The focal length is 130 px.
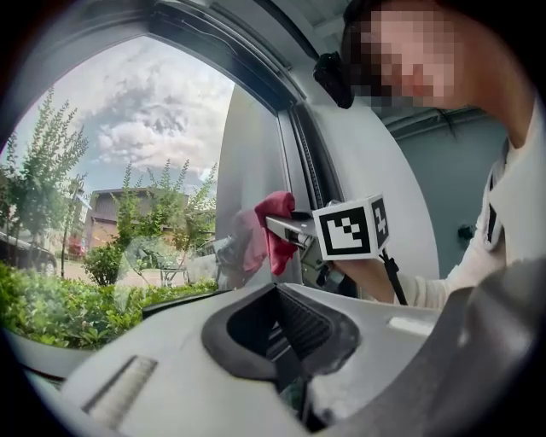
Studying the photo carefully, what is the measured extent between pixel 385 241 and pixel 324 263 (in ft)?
0.277

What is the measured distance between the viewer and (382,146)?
0.293 metres

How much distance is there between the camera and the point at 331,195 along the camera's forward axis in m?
0.364

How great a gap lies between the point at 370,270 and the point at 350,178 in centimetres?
29.8

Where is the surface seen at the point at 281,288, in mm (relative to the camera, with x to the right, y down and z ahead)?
(5, 56, 95)

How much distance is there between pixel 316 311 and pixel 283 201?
0.612ft

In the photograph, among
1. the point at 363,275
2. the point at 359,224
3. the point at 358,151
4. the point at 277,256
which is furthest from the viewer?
the point at 358,151

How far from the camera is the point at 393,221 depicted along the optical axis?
26.7 centimetres

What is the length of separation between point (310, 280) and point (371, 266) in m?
0.099

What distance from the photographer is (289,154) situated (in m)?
0.431

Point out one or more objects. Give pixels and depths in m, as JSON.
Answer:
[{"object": "cloth", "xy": [277, 204], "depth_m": 0.231}]

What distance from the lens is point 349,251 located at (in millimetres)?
130

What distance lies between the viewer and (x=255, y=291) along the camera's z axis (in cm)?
9.0

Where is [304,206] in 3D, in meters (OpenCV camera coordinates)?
(0.086, -0.037, 0.363)

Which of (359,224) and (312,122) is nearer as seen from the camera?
(359,224)

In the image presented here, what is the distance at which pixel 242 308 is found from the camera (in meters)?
0.066

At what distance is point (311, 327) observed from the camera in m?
0.061

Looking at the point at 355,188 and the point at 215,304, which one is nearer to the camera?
the point at 215,304
